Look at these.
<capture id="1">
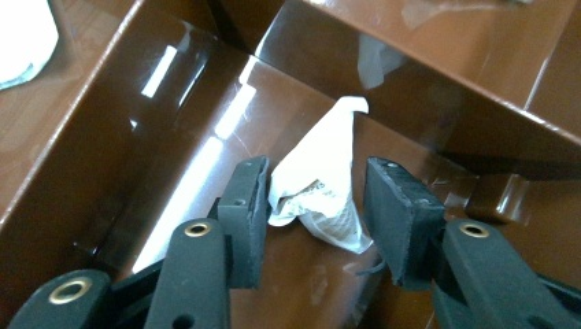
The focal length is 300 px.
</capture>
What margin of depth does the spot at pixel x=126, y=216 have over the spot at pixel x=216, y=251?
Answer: 2.1 in
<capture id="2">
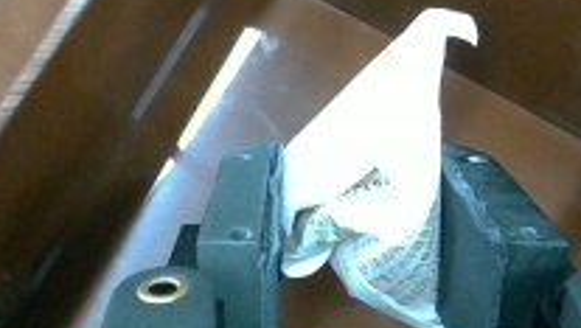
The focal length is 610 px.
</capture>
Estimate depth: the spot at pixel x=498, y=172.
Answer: 3.5 in
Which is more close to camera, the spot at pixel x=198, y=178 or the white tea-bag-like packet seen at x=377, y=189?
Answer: the white tea-bag-like packet seen at x=377, y=189
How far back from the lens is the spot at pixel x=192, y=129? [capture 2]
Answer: 5.4 in
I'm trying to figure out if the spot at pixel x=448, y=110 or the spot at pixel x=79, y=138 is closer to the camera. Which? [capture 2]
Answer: the spot at pixel x=79, y=138
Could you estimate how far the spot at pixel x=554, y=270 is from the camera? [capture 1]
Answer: 3.2 in
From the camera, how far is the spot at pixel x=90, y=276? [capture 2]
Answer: 5.2 in
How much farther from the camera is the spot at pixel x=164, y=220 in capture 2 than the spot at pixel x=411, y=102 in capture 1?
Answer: 1.7 in
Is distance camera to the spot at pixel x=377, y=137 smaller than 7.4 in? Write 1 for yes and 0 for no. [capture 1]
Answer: 1
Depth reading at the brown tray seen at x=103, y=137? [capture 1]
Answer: 3.2 in
